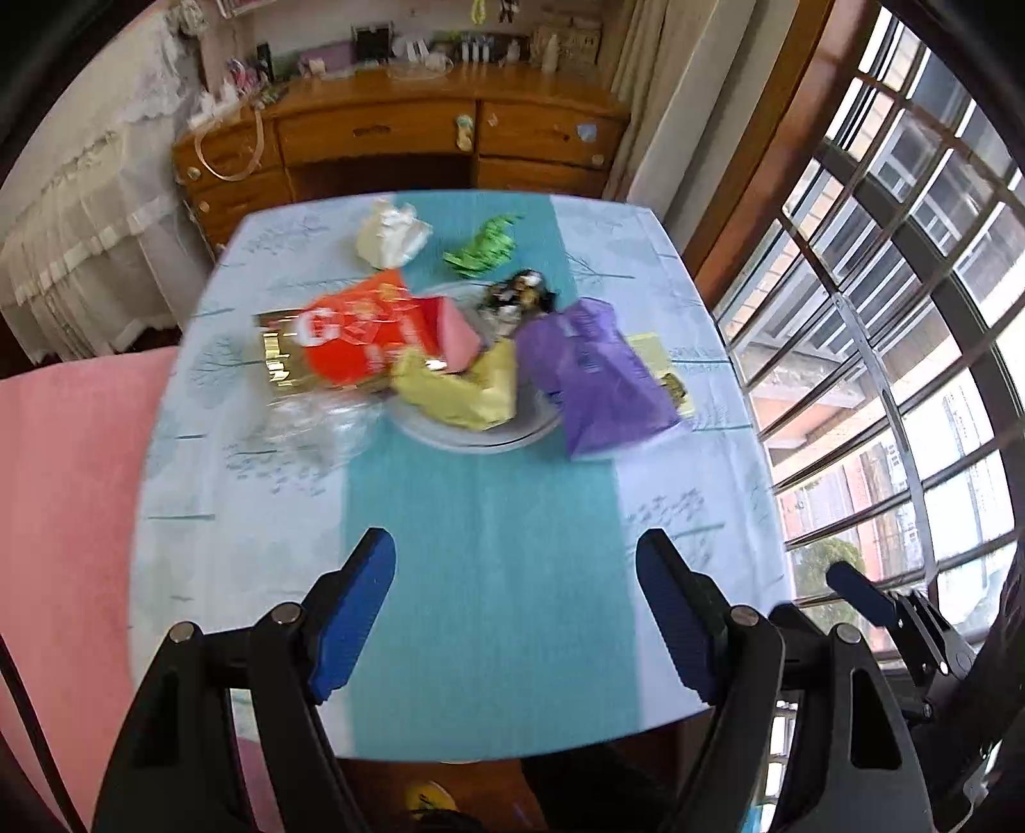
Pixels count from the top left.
(1) If a robot told to pick up whichever of the dark shiny wrapper at (523, 292) or the gold foil packet at (278, 353) is on the right grabbed the wrong one, which did it grab?
Options: the dark shiny wrapper | the gold foil packet
Solution: the gold foil packet
(2) In a vertically flipped version of this photo, is the gold foil packet at (278, 353) on the left or right?
Options: left | right
Solution: left
